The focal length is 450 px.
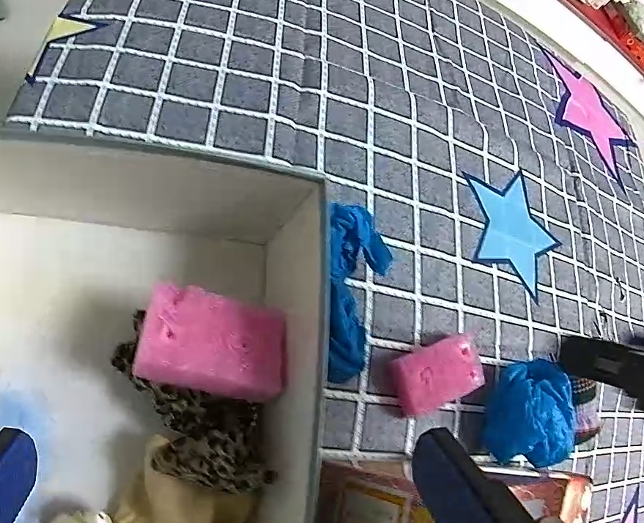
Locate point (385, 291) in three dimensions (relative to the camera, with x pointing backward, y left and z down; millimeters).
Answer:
(-328, -46, 21)

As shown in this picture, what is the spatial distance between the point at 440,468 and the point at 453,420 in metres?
0.25

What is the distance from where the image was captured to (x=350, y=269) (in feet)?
1.03

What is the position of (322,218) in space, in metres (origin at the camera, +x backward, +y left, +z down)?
(-0.213, 0.000, -0.020)

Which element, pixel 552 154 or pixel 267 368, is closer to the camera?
pixel 267 368

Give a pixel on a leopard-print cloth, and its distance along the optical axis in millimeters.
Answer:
(205,434), 217 millimeters

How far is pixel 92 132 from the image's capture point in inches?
10.83

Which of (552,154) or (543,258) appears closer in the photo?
(543,258)

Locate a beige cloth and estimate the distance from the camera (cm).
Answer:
(177,515), 19.2 cm

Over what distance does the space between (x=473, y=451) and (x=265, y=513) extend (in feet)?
0.62

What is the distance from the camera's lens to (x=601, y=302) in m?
0.44

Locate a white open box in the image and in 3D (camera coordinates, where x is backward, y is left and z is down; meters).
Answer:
(308, 316), at (-0.208, 0.006, 0.026)

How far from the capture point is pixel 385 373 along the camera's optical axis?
1.012 ft

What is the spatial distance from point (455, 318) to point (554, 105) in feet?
1.20

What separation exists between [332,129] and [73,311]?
0.782 feet

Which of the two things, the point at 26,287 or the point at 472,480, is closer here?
the point at 472,480

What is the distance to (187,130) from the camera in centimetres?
30.5

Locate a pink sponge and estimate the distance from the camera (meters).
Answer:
(210, 343), 0.205 meters

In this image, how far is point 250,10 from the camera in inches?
14.31

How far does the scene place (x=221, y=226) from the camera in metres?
0.27

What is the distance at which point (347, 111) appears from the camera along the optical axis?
0.36 meters
